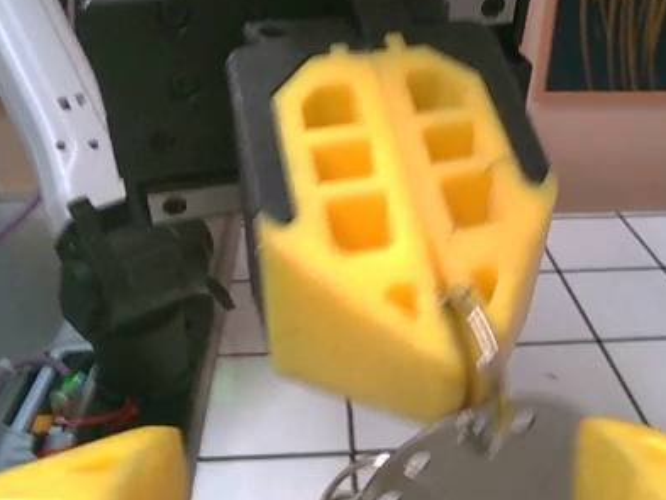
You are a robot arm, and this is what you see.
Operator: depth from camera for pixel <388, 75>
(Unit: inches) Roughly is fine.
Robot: It's 5 in away.
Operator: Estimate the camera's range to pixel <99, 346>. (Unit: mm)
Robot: 435 mm or so.
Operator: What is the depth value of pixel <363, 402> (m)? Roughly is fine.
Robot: 0.11 m.
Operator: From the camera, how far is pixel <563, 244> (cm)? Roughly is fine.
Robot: Approximately 65 cm.
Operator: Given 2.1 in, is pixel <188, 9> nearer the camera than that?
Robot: no
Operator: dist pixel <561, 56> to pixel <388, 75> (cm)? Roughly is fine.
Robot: About 64 cm, straight-line.
